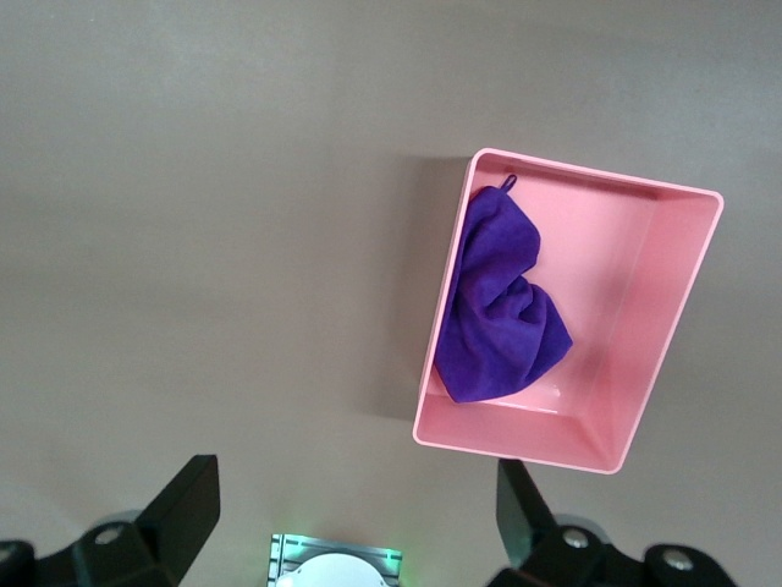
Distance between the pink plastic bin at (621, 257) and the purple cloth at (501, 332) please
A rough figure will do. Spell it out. Seventeen centimetres.
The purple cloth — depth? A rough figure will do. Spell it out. Fifty-three centimetres.
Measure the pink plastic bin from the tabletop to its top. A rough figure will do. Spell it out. Nine centimetres.
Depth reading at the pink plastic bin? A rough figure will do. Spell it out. Fifty-six centimetres.
